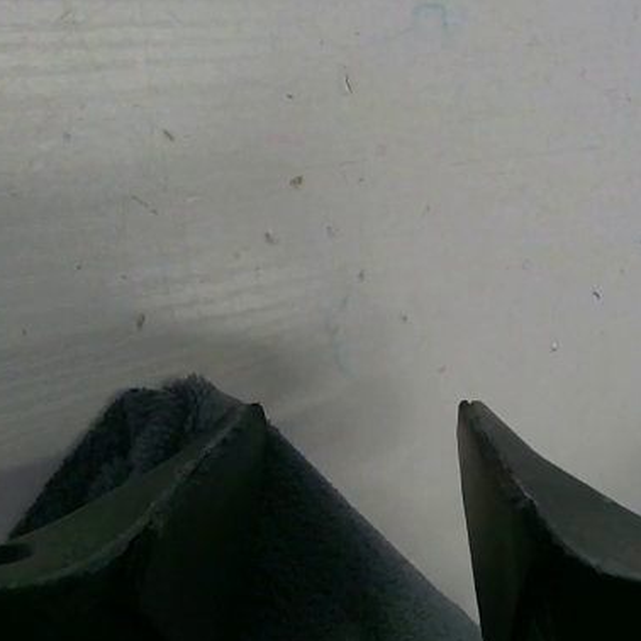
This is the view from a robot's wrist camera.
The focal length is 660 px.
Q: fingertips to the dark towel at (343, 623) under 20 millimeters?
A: No.
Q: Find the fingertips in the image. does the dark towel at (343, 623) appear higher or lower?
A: Lower.
